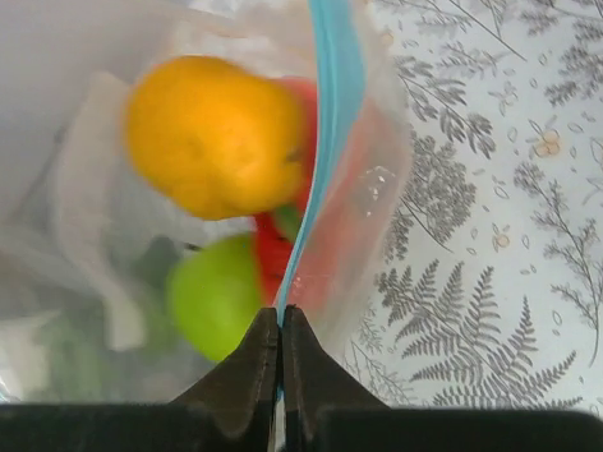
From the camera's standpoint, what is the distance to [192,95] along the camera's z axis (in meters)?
0.198

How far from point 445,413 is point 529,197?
0.327 metres

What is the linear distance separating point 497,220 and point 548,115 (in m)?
0.073

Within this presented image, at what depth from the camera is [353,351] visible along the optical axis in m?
0.390

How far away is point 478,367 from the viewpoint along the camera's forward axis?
0.339m

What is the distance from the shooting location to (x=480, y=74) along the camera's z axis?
35.0 cm

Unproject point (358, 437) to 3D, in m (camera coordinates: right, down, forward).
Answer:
(0.004, 0.014, 0.032)

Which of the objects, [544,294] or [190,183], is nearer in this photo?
[190,183]

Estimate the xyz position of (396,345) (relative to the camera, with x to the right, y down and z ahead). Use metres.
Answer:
(0.071, 0.089, 0.372)

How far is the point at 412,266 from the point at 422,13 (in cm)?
18.5

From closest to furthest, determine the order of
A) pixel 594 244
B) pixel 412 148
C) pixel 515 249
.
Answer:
pixel 594 244
pixel 515 249
pixel 412 148

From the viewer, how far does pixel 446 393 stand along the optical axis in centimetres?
35.0

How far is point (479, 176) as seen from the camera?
347mm

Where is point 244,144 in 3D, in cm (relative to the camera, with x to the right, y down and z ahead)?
(-2.2, -3.1, 19.5)

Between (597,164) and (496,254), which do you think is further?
(496,254)

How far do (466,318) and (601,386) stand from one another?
87 mm

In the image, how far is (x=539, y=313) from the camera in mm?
321

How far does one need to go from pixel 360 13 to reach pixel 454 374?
11.10 inches

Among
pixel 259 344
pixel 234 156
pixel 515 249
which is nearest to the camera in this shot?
pixel 259 344

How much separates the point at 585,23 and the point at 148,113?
27.5cm

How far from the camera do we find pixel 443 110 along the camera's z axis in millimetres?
363

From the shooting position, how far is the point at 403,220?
14.76 inches

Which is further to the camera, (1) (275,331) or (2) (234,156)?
(2) (234,156)
